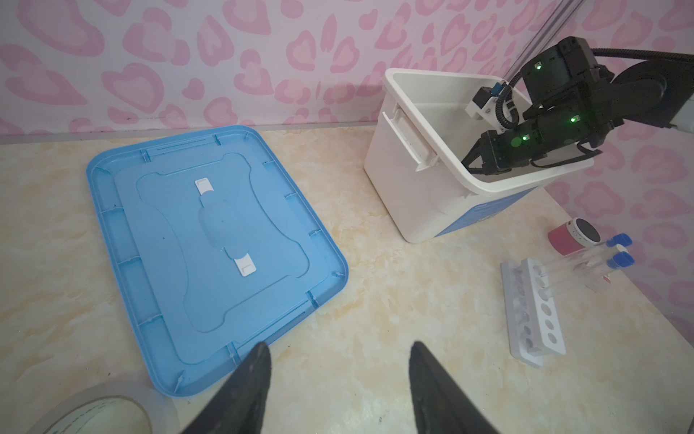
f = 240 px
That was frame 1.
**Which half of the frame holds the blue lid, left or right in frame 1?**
left

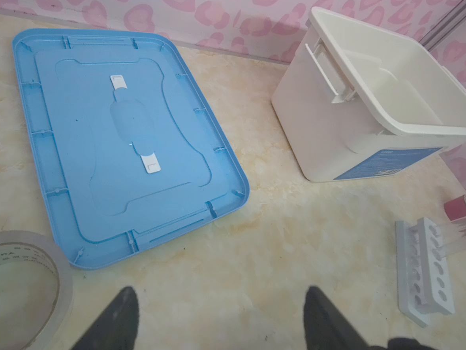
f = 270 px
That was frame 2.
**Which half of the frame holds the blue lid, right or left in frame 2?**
left

